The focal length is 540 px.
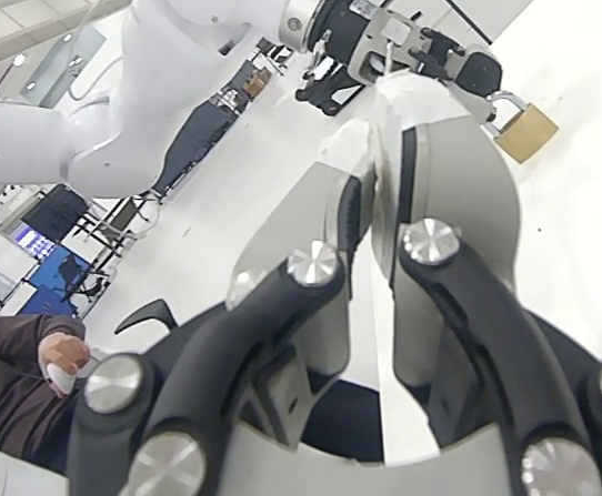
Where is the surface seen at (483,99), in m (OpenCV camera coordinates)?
(0.149, -0.117, 0.402)

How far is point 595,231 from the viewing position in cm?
32.2

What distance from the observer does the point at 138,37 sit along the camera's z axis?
1.477 ft

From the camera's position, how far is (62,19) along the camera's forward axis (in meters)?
5.740

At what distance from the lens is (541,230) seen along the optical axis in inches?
14.47

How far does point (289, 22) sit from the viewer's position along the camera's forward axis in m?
0.388

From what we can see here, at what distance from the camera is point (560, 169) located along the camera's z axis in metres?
0.382

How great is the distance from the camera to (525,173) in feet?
1.373

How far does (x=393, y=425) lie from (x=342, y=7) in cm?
31.1

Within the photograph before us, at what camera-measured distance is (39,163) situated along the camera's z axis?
1.876 ft

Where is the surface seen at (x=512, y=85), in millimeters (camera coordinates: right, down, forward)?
(223, -165, 514)

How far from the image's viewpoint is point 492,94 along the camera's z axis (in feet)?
1.318

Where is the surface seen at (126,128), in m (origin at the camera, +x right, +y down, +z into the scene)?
(-0.174, -0.119, 0.532)
